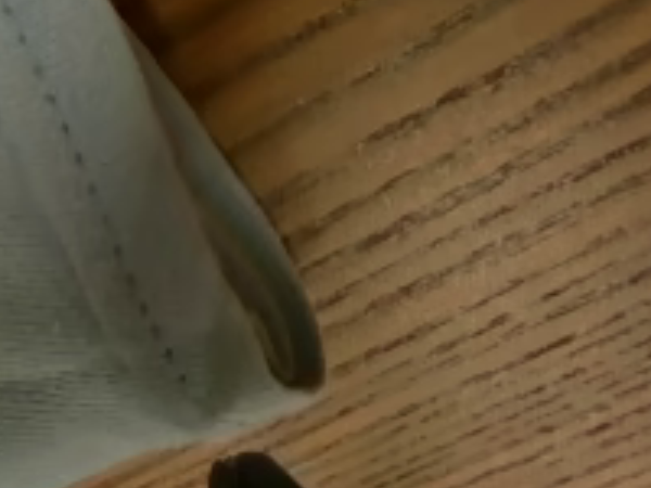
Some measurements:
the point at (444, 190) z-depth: 119 millimetres
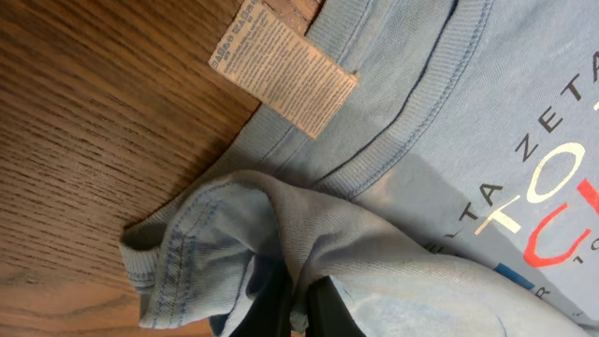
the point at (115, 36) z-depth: 92 millimetres
